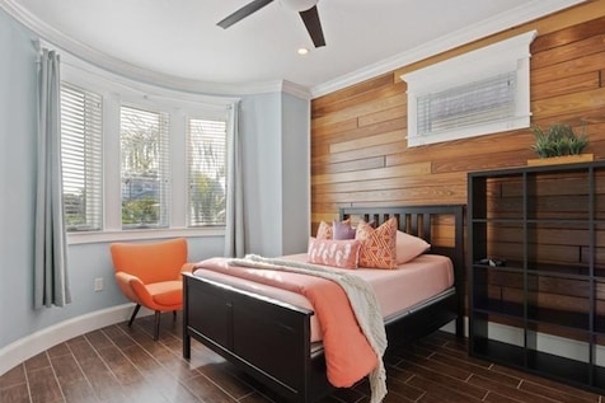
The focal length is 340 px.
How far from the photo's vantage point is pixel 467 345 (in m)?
2.96

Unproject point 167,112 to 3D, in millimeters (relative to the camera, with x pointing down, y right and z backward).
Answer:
(-1113, -1690, -4375)

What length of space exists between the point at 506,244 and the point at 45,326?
4180 mm

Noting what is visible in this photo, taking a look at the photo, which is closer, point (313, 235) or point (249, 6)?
point (249, 6)

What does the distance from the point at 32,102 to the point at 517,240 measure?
14.3 ft

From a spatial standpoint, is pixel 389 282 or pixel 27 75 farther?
pixel 27 75

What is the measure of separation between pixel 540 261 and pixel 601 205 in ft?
2.00

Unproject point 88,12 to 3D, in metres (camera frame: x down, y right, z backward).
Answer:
(-1.55, -1.75, -2.90)

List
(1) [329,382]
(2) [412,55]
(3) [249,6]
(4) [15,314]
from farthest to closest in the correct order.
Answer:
(2) [412,55], (4) [15,314], (3) [249,6], (1) [329,382]

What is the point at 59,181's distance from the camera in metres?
3.09

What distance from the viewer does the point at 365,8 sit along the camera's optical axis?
2.85 metres

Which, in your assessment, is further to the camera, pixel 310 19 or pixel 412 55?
pixel 412 55

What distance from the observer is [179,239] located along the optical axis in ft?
13.5

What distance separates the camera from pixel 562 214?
264 centimetres

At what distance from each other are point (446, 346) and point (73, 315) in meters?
3.59

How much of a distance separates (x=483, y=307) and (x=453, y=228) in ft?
2.69

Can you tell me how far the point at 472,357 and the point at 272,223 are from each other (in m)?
2.75

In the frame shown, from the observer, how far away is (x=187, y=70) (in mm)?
4102

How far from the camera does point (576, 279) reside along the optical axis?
2.33m

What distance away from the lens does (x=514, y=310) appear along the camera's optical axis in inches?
105

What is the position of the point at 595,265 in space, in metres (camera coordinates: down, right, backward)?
(0.49, 2.25, -2.50)

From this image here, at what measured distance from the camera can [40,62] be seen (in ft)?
10.0

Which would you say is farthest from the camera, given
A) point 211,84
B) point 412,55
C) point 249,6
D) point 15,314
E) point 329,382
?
point 211,84
